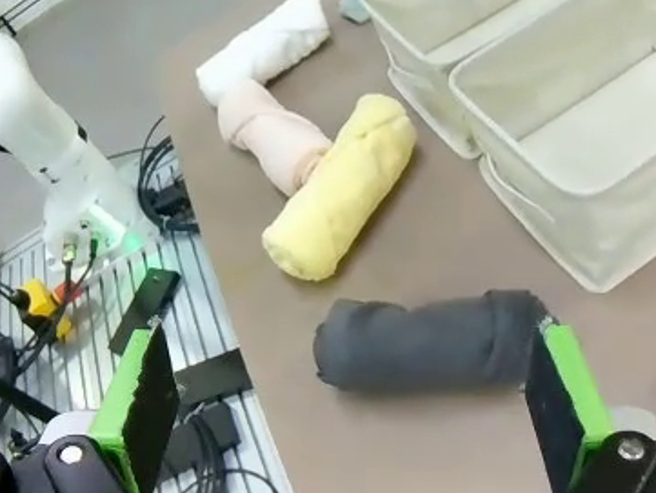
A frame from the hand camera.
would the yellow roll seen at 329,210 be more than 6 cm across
Yes
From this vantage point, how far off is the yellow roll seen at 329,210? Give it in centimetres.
Estimated at 67 cm.
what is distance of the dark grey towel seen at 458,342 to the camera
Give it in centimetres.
Depth: 51 cm.
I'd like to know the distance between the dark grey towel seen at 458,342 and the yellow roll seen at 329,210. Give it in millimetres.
Roughly 214 mm in a straight line.
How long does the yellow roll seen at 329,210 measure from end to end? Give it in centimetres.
Maybe 22 cm.
